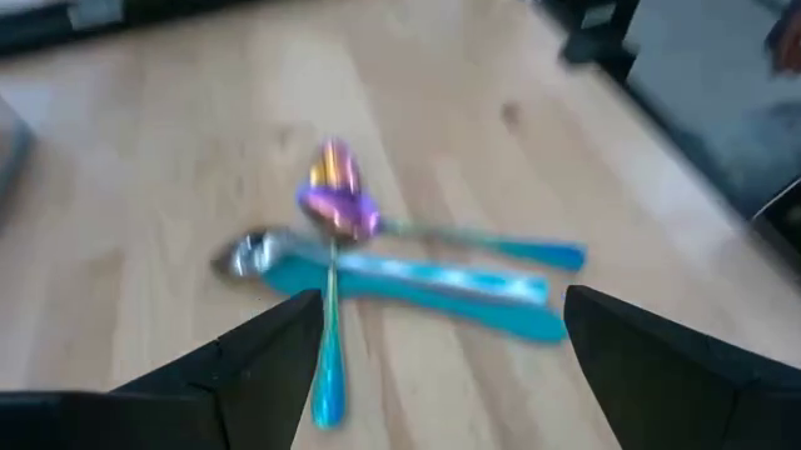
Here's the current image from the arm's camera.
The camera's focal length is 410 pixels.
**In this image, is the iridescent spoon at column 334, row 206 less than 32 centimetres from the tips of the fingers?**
Yes.

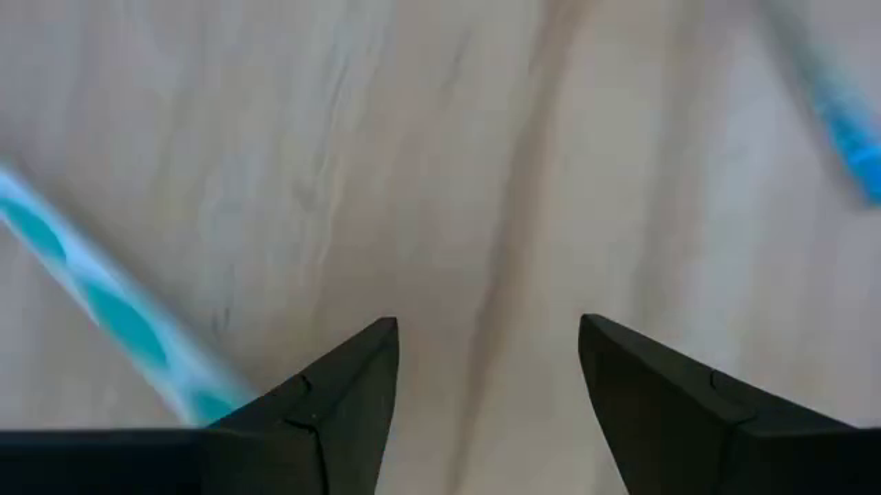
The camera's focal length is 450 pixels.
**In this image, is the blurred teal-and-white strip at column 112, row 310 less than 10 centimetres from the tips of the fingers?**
Yes.

